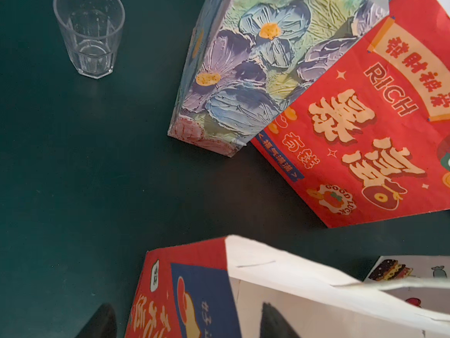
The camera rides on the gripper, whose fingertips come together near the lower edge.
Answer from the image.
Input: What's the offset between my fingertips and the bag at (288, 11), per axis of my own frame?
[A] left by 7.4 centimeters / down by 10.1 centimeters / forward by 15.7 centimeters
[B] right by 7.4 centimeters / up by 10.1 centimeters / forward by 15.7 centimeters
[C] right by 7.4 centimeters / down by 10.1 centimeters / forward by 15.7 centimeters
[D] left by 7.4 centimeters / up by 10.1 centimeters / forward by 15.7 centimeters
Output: [B] right by 7.4 centimeters / up by 10.1 centimeters / forward by 15.7 centimeters
